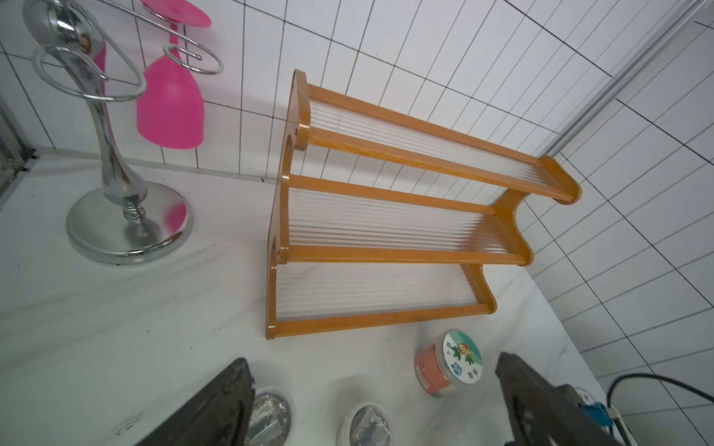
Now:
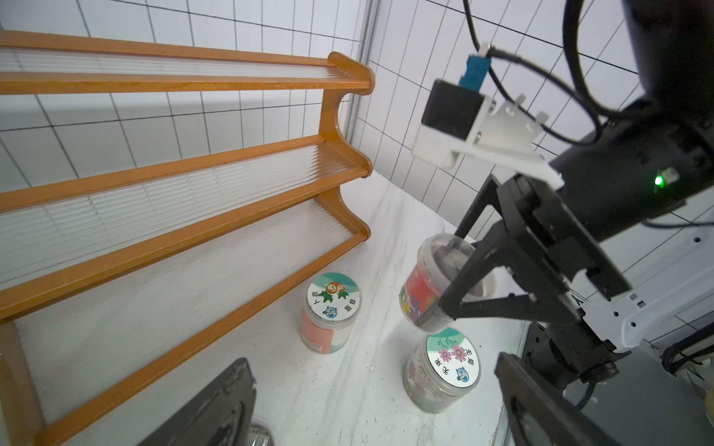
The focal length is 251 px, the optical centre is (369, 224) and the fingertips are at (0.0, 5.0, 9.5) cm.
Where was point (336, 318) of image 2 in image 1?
[459, 377]
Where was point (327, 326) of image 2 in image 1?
[449, 377]
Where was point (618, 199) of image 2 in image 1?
out of view
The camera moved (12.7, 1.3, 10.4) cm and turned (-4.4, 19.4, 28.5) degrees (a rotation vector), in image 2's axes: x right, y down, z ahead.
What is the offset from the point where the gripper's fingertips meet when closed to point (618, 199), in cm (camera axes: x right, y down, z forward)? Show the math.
In image 1: out of view, so can't triangulate
Depth ≈ 14.1 cm
Right of the camera = (x - centre x) × depth / focal length = (618 - 369) × 14.1 / 251 = 14.0 cm
Down from the camera = (y - centre y) × depth / focal length = (199 - 224) × 14.1 / 251 = -1.4 cm
From the fingertips = (right, down, depth) - fingertips = (14.0, -1.4, 14.1) - (0.0, 5.0, 9.5) = (14.0, -6.4, 4.6) cm
Would closing now pinch that exact spot? no
